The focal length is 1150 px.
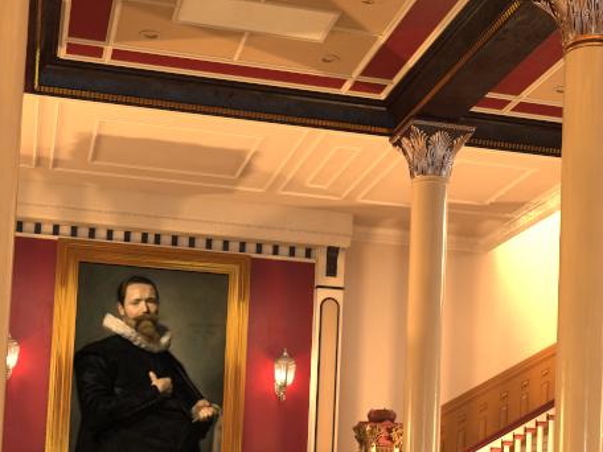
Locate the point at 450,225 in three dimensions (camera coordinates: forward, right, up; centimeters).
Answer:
(1623, 205, -1)

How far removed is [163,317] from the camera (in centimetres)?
1521

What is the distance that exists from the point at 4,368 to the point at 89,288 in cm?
832

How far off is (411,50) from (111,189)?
18.9ft

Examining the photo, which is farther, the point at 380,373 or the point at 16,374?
the point at 380,373

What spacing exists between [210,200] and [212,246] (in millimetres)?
669

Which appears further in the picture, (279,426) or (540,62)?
(279,426)

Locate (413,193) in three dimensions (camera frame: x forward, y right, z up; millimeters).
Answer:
(11275, 1060, 292)

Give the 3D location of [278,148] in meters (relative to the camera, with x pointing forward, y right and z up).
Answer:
(13.44, -0.28, 0.84)

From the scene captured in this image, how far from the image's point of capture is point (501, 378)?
646 inches

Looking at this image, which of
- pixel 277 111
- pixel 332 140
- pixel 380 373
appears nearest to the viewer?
pixel 277 111

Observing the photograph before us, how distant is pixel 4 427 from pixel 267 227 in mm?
4258

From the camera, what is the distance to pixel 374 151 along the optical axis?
1341 cm

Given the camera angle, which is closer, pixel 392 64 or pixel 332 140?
pixel 392 64

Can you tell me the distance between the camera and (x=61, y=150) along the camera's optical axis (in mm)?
13726

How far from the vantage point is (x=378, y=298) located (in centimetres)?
1628

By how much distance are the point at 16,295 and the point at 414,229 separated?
19.9 ft

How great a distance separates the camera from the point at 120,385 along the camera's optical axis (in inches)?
585

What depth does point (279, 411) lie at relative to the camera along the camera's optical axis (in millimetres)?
15284

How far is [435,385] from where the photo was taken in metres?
10.7

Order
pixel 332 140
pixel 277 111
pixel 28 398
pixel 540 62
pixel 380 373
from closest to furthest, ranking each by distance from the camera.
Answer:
pixel 540 62 → pixel 277 111 → pixel 332 140 → pixel 28 398 → pixel 380 373

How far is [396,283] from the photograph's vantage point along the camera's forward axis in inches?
645

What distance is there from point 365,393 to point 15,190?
951 centimetres
